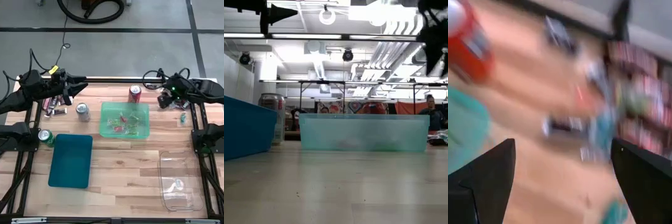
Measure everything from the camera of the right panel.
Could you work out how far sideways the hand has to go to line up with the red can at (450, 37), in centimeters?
Left: 10.4 cm.

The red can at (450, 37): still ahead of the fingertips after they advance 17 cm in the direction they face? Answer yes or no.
No.

